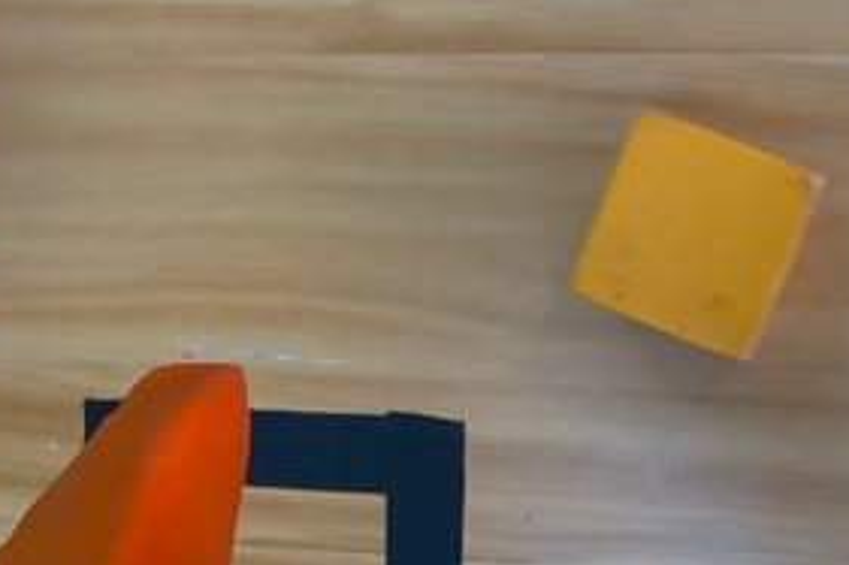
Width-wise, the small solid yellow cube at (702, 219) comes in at 4 cm.
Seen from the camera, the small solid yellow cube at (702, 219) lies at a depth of 23 cm.
